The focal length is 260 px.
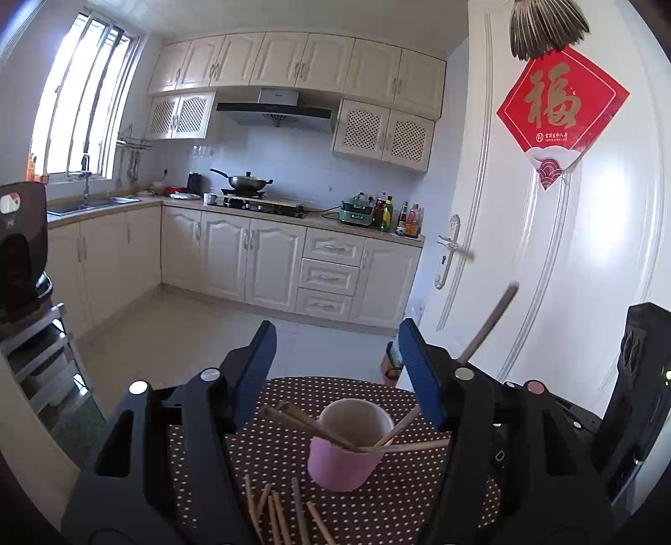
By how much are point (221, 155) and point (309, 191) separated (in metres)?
0.866

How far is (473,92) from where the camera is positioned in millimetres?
630

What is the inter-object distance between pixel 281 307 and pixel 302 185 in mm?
987

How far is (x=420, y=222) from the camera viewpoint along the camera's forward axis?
1.804 m

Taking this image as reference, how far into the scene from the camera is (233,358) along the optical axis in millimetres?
89

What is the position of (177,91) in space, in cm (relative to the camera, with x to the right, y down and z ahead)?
(-134.0, -141.6, 153.1)

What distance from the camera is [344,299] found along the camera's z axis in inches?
71.59

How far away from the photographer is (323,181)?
6.745 ft

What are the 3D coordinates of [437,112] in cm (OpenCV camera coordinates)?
(74.5, -108.3, 159.9)

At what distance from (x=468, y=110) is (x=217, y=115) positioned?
76.40 inches

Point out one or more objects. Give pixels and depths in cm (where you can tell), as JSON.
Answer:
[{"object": "pink cup", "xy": [344, 469], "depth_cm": 19.5}, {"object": "white door", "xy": [545, 252], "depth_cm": 39.4}, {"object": "metal rack", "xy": [38, 361]}, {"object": "brown polka-dot table", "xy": [273, 453], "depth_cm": 25.7}]

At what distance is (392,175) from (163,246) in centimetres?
193.4

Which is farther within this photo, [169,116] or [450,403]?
[169,116]

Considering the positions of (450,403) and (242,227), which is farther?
(242,227)

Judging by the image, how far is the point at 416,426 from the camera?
1.113 ft

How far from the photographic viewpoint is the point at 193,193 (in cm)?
191.7

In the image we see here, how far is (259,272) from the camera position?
176.4 centimetres
